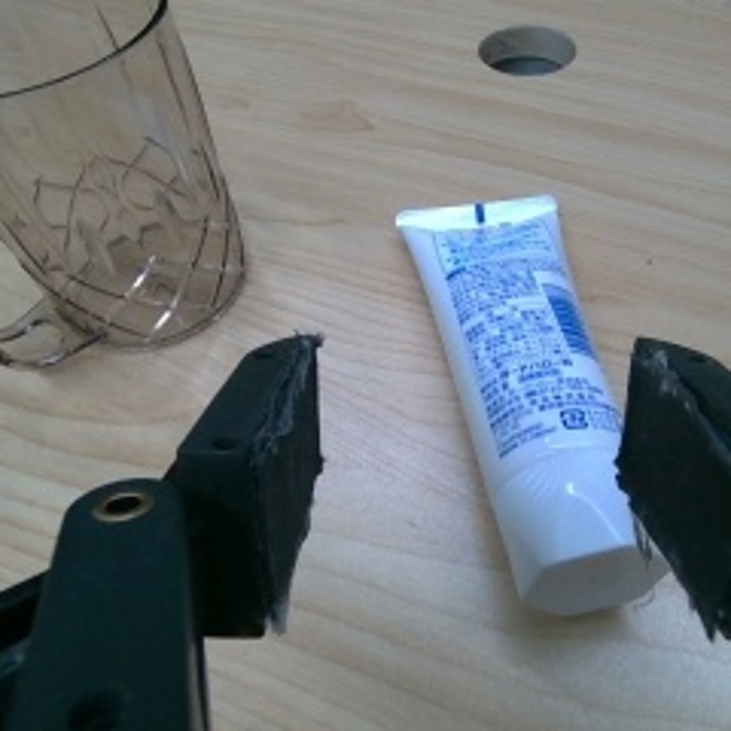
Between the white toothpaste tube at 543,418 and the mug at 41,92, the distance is 142 mm.
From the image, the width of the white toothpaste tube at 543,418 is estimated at 38 mm.
